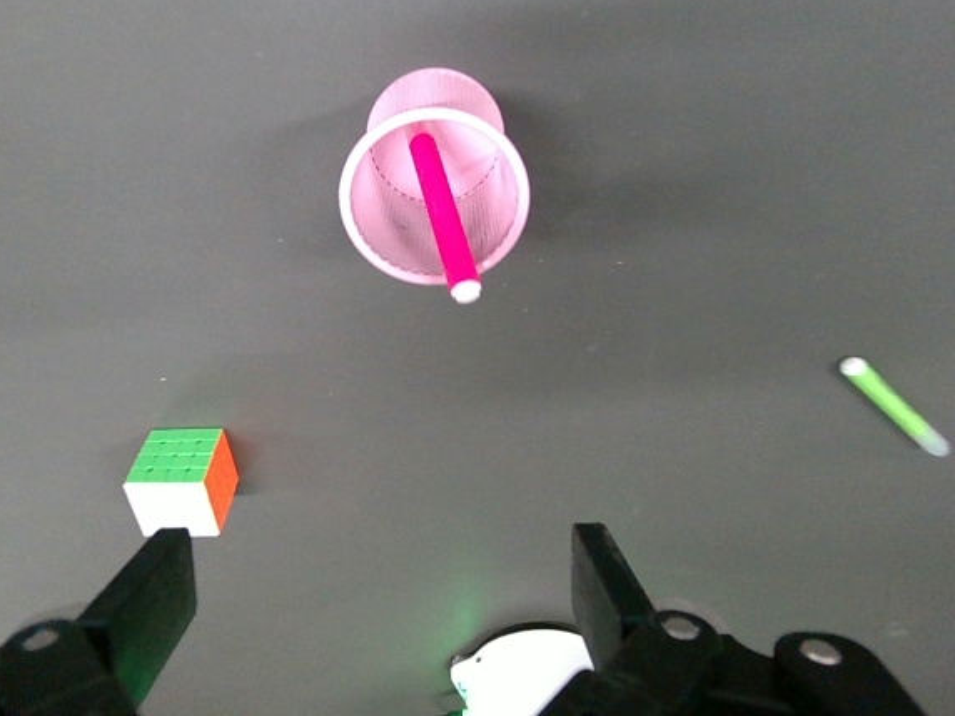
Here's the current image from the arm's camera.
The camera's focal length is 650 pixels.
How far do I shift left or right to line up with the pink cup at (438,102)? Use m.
Right: 0.016 meters.
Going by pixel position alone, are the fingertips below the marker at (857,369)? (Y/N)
Y.
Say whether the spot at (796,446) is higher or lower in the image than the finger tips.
Higher.
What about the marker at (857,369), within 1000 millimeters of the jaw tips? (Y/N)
Y.
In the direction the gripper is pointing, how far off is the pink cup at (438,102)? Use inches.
6.2 inches.
